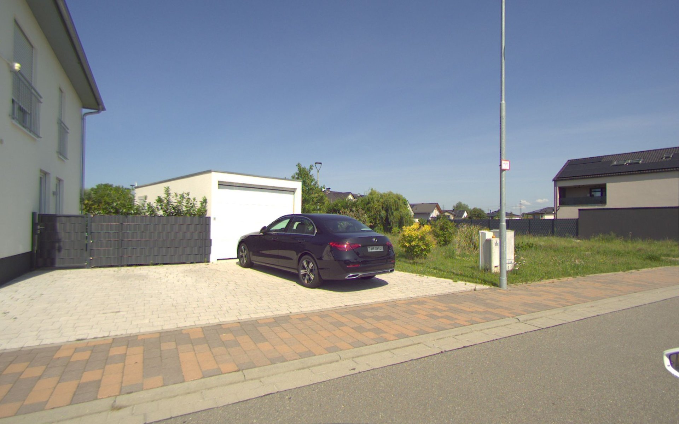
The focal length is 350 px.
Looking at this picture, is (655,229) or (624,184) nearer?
(655,229)

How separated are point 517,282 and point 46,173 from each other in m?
12.2

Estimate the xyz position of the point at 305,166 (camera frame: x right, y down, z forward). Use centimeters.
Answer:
(-200, -252, 1887)

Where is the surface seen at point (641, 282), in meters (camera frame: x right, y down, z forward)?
(6.75, 1.47, 7.85)

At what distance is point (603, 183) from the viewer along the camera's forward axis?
123ft

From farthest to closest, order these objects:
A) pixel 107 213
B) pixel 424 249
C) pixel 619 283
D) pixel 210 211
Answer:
pixel 424 249
pixel 210 211
pixel 107 213
pixel 619 283

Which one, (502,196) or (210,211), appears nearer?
(502,196)

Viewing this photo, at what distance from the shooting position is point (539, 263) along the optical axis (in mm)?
10200

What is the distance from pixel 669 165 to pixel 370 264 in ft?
136

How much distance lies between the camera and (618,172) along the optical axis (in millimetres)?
36654

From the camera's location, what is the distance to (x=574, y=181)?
39748 mm

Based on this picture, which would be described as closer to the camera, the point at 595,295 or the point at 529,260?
the point at 595,295

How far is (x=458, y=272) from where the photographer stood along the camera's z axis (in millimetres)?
8577

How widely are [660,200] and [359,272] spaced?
135 feet

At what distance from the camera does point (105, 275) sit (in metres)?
7.42

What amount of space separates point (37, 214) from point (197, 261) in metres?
3.64

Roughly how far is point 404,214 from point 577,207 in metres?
20.8

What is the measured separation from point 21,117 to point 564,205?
4653 centimetres

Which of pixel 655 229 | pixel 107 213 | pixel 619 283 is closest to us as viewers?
pixel 619 283

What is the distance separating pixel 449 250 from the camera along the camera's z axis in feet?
40.9

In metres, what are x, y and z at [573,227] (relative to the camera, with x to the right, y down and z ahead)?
(24.96, 1.35, 37.59)

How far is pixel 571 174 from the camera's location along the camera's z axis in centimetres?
4010

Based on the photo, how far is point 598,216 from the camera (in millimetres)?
35867
